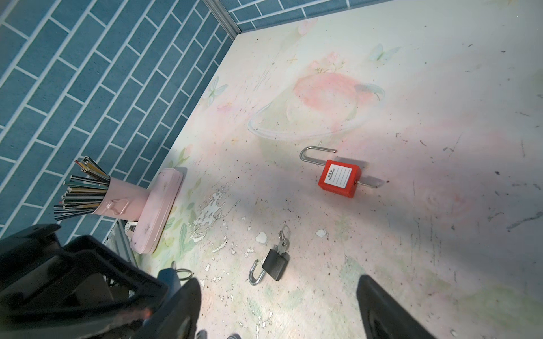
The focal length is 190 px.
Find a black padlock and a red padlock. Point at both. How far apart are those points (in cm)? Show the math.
Black padlock: at (274, 265), depth ≈ 27.1 cm
Red padlock: at (342, 174), depth ≈ 25.5 cm
Gap in the image plane ≈ 15.0 cm
Depth gap = 27.1 - 25.5 = 1.6 cm
Straight-line distance = sqrt(gap in the image plane^2 + depth gap^2) = sqrt(15.0^2 + 1.6^2) = 15.1 cm
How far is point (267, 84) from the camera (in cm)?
45.9
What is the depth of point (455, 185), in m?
0.20
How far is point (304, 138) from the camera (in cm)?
33.8
